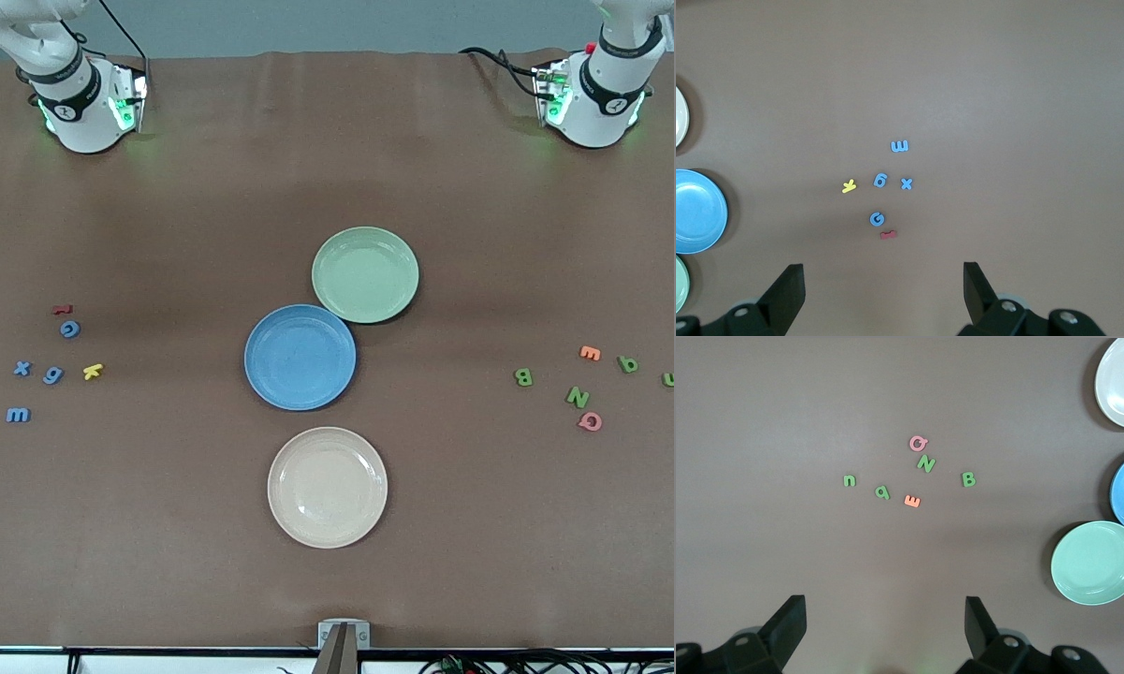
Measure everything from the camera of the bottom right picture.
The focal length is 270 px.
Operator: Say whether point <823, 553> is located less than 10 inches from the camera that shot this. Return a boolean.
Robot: false
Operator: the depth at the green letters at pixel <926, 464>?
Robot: approx. 23.5 inches
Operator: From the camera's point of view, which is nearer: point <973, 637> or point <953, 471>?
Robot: point <973, 637>
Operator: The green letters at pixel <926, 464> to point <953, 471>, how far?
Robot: approx. 2.5 inches
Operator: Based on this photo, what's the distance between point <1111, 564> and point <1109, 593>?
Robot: approx. 2.6 inches
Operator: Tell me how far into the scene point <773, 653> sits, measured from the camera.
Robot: approx. 4.6 inches
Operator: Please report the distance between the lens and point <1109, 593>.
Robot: approx. 24.5 inches
